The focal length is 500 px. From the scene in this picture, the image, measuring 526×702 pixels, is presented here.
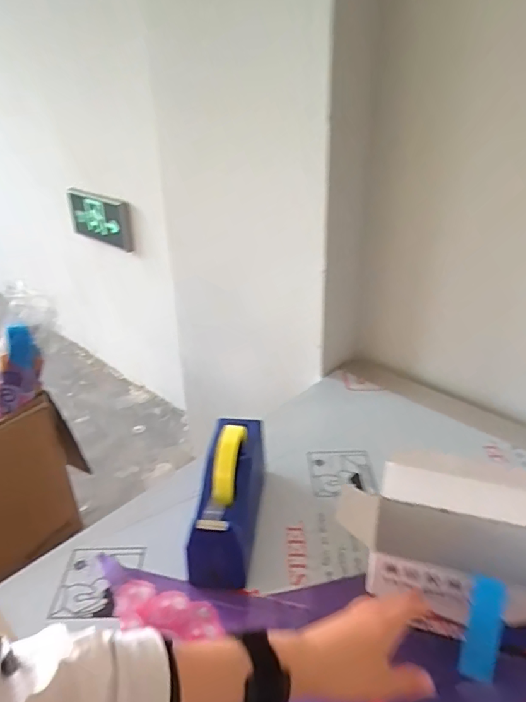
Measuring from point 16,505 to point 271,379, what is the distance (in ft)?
4.025

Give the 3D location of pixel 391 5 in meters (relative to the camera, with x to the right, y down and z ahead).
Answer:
(0.207, -0.555, 0.796)

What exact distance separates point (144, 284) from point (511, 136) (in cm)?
109.3

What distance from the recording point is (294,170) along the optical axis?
1.242m

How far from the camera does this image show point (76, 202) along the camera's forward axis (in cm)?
151.3

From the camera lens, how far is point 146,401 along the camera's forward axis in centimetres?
163.7

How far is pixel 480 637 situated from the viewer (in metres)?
0.428

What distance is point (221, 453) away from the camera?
59.5 cm

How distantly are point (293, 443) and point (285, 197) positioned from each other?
79.1 cm

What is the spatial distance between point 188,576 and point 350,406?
1.222 ft

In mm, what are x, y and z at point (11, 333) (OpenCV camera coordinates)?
(-490, -35, 963)

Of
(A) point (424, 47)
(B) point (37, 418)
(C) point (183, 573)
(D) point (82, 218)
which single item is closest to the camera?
(C) point (183, 573)

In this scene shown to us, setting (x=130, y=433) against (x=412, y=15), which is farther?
(x=130, y=433)

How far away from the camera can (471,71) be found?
37.29 inches

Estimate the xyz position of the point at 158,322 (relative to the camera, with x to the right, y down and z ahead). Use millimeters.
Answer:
(-379, -104, 1796)

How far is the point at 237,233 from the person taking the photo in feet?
4.790

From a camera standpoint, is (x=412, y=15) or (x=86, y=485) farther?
(x=86, y=485)

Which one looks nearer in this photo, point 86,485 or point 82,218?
point 86,485

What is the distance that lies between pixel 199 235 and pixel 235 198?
0.182m

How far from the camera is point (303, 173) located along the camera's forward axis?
1251 millimetres

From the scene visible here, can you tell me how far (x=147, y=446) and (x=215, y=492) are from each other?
35.97 inches

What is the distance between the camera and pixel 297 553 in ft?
2.002

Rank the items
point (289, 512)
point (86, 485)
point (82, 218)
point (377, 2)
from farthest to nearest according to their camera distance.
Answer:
point (82, 218), point (86, 485), point (377, 2), point (289, 512)
